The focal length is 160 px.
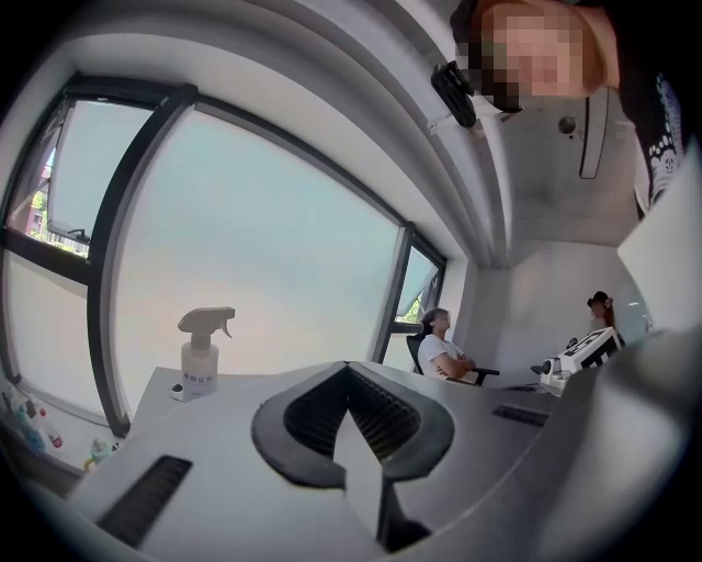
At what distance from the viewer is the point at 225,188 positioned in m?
0.584

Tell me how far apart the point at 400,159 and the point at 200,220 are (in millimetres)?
1000

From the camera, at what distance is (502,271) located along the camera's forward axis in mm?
1937

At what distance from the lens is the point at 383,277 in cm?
127.2

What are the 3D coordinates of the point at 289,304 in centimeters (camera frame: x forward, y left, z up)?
(83.8, 30.8, -12.0)

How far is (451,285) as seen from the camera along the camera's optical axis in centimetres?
169.7

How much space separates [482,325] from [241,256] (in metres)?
2.887

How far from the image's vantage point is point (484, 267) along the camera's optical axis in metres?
2.144

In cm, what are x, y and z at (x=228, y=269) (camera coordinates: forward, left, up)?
(64.5, 52.8, 5.4)

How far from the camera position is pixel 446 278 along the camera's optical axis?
1.752 metres

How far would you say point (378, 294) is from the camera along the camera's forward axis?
1257 millimetres

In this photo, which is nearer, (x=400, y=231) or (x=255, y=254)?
(x=255, y=254)

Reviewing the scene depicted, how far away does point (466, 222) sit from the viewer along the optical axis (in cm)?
133.1

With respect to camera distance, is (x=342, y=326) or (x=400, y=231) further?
(x=400, y=231)

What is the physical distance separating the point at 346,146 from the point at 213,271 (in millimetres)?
850

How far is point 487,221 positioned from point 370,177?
44.08 inches

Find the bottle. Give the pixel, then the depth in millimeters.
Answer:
(201, 353), 190 millimeters

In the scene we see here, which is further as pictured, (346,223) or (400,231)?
(400,231)
